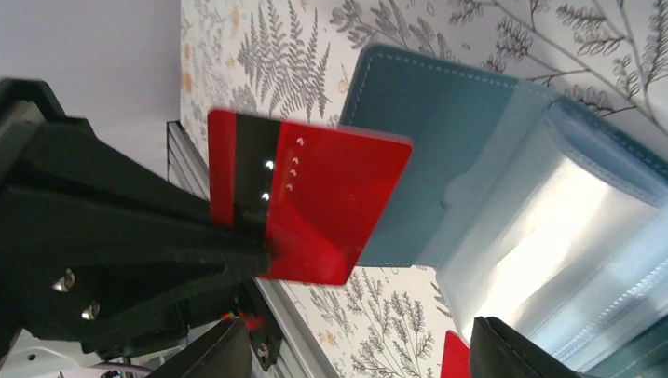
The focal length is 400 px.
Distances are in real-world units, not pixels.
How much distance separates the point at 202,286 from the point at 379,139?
89 mm

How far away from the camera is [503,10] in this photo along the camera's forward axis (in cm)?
15.9

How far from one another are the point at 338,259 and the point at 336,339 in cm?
19.0

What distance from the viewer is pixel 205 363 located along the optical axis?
7.2cm

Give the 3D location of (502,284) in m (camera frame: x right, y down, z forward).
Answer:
(0.070, 0.040, 0.161)

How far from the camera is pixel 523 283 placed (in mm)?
153

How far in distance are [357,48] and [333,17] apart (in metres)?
0.033

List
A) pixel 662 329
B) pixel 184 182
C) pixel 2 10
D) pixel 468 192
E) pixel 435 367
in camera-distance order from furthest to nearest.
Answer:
pixel 184 182
pixel 2 10
pixel 435 367
pixel 468 192
pixel 662 329

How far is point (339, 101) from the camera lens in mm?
262

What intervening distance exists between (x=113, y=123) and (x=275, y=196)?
1.899 feet

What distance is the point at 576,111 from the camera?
13.8 cm

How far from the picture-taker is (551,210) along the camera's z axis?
0.138 meters

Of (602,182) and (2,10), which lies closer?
(602,182)

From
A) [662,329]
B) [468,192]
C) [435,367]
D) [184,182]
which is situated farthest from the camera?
[184,182]

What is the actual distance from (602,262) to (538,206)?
0.091ft

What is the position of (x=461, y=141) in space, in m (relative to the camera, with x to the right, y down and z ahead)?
(0.049, -0.018, 0.152)

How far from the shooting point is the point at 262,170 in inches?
4.52

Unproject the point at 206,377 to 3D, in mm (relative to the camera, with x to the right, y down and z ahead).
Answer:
(-23, 34, 73)

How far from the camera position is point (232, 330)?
0.284 ft

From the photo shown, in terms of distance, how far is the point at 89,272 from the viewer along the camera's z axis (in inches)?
5.43

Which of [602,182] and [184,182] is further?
[184,182]

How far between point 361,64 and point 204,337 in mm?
91

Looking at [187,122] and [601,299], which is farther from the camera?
[187,122]
